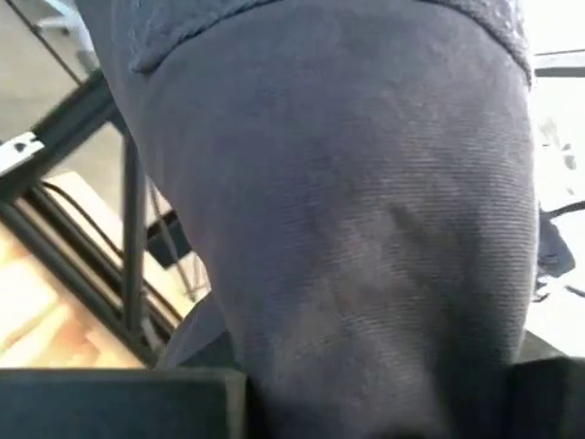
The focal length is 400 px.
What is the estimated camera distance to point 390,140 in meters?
0.062

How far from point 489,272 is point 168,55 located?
7.4 centimetres

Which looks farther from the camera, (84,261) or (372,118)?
(84,261)

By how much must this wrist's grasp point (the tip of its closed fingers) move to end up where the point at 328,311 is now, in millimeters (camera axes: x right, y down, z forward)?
(-10, -5, -48)

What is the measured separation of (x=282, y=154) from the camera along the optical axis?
0.065 metres

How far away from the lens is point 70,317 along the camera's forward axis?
0.477 metres

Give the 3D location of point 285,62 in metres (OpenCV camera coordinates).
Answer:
(-0.001, -0.027, 0.068)

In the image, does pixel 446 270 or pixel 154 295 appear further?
pixel 154 295

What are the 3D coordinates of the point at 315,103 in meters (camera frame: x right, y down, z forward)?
(0.004, -0.019, 0.065)

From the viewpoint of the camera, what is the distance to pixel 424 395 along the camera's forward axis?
0.060m

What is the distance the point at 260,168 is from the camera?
0.066 meters

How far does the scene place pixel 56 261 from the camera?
0.495 metres

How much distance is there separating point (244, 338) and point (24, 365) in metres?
0.438

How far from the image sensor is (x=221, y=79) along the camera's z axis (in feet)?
0.239

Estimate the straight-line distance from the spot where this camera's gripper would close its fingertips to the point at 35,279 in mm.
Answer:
479

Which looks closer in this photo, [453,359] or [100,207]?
[453,359]

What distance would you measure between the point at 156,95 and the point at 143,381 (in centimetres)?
6.7

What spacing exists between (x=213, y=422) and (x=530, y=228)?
56mm

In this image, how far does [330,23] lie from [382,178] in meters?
0.029

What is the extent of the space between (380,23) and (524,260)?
46mm

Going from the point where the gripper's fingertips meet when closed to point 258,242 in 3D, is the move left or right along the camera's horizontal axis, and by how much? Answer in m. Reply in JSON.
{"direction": "left", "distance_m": 0.021}

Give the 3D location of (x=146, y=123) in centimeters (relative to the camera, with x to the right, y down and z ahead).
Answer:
(-3.3, -2.2, 9.1)

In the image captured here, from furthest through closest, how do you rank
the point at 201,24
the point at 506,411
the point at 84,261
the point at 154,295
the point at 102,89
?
the point at 154,295
the point at 84,261
the point at 102,89
the point at 201,24
the point at 506,411

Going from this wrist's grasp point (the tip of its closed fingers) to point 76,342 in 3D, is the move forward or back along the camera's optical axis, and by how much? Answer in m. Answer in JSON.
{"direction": "forward", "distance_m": 0.355}

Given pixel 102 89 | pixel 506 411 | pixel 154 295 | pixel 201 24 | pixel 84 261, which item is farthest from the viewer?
pixel 154 295

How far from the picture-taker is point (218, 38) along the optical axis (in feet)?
0.245

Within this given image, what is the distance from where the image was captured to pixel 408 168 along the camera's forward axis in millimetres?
61
